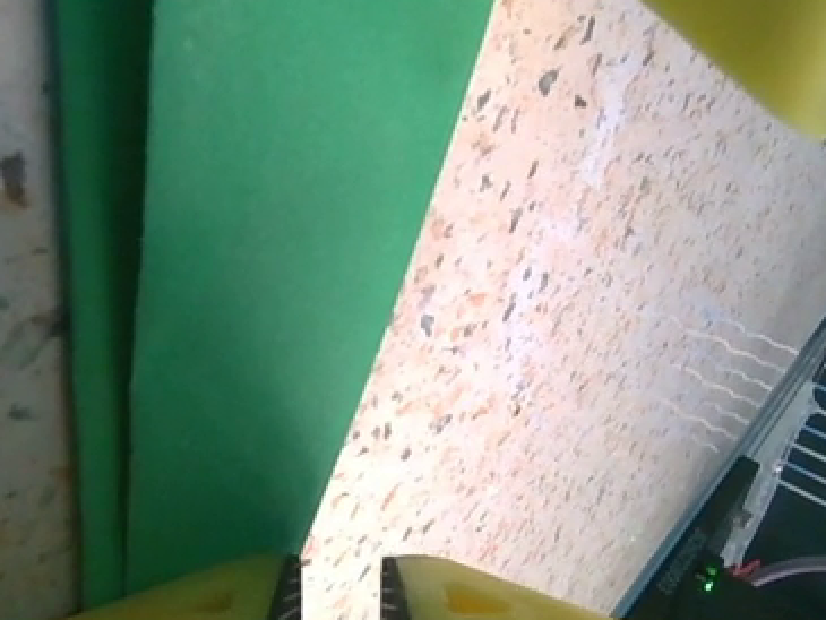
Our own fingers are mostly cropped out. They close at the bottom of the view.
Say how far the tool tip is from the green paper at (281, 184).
Close to 5 cm.
